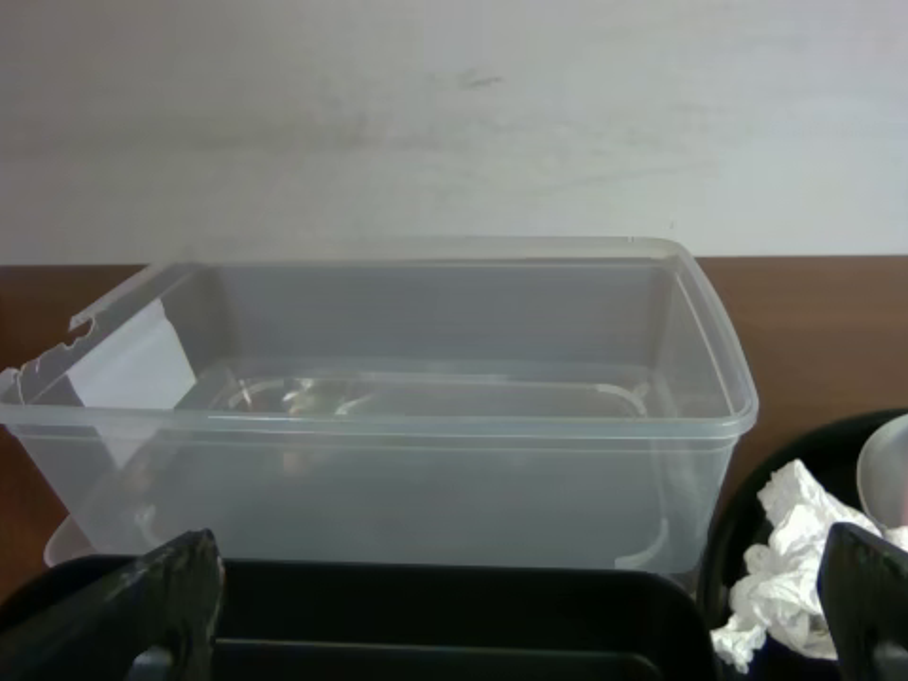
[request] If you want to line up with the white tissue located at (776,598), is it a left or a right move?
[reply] Right.
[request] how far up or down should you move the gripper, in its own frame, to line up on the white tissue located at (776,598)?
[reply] 115 mm down.
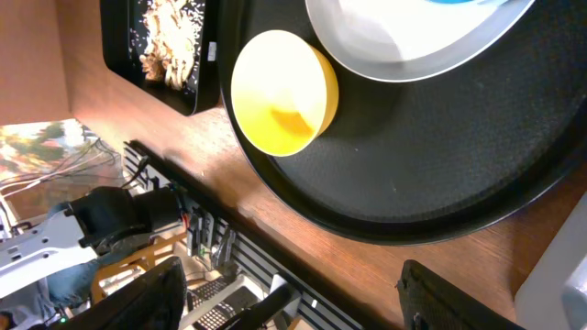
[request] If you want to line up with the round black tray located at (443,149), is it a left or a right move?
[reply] Right.
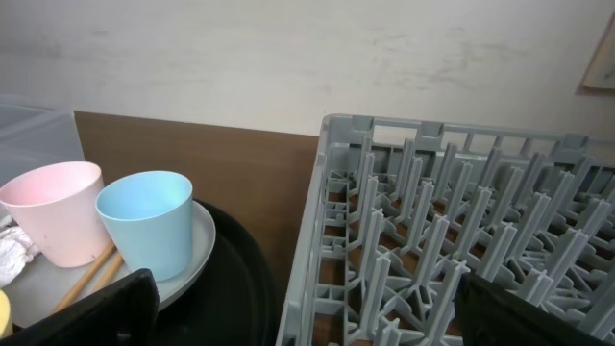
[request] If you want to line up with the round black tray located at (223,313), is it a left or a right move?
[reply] Left.
